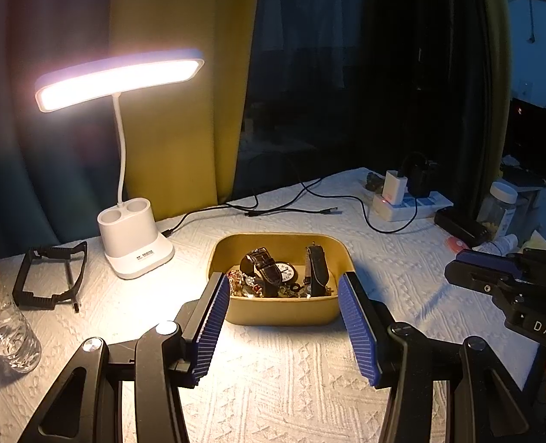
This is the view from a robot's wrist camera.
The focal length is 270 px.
| viewer distance to the point at [360, 115] | 777mm |
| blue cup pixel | not in frame |
| line length the point at [266, 205] to the tan tray at [278, 312] | 292mm |
